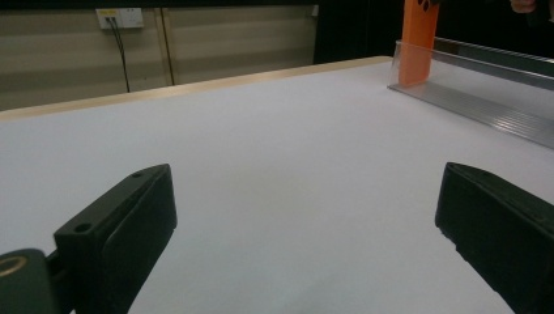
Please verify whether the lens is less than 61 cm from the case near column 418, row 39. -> Yes
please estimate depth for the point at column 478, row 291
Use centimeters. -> 16.9
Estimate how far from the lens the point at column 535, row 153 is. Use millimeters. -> 306
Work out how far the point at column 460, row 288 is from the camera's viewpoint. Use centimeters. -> 17.0
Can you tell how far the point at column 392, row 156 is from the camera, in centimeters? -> 29.1
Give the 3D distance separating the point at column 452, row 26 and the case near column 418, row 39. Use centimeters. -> 75.9
